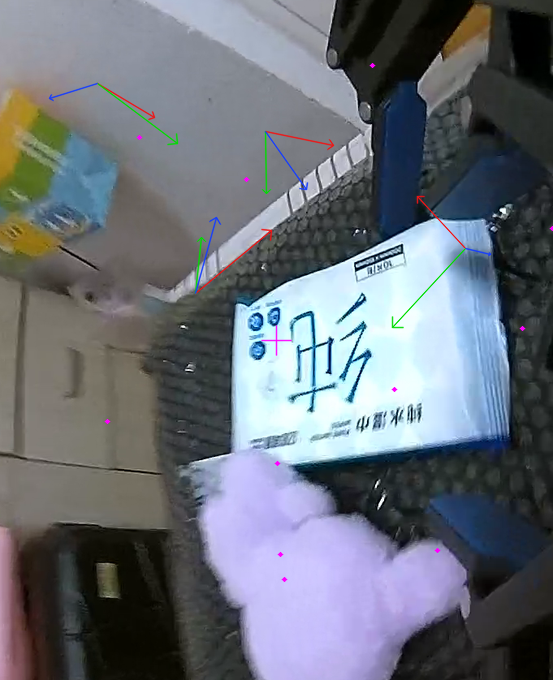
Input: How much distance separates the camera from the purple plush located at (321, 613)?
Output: ~17.1 centimeters.
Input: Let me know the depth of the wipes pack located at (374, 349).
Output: ~20.5 centimeters.
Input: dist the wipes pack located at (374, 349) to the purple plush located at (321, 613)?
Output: ~8.9 centimeters.
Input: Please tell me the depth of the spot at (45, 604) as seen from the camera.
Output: ~69.6 centimeters.
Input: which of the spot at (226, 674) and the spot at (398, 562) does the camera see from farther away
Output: The spot at (226, 674).
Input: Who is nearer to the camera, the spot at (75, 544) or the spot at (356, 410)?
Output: The spot at (356, 410).
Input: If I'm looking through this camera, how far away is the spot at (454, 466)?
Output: ~18.7 centimeters.
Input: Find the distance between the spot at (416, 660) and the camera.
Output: ~17.8 centimeters.
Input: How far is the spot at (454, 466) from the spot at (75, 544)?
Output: ~66.4 centimeters.
